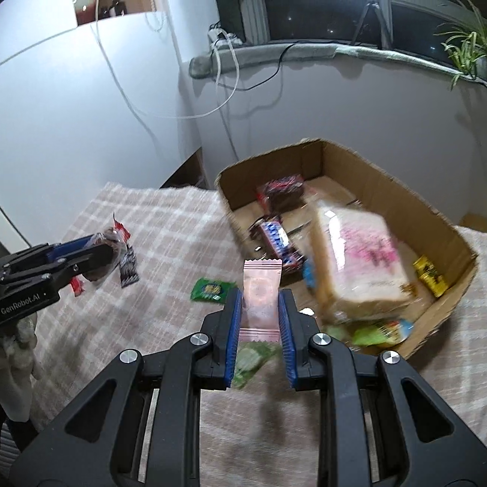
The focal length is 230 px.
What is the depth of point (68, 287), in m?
0.25
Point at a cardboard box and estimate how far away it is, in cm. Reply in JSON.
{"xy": [454, 232], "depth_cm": 15.9}
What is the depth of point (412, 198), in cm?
20.0
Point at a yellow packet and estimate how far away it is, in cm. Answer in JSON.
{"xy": [430, 275], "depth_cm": 18.1}
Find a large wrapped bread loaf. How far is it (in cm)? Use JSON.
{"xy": [360, 262], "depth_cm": 16.4}
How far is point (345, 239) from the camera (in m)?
0.18
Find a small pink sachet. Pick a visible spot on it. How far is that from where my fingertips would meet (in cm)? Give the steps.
Where the fingertips would meet: pixel (258, 300), depth ≈ 12.9 cm
Small pink sachet: pixel (261, 296), depth ≈ 12.4 cm
Forward = object depth − fingertip depth = 12.4 − 12.9 = -0.5 cm
Right of the fingertips ≈ 0.1 cm
Down from the fingertips ≈ -0.4 cm
Total distance = √(forward² + right² + down²) = √((-0.5)² + 0.1² + (-0.4)²) = 0.6 cm
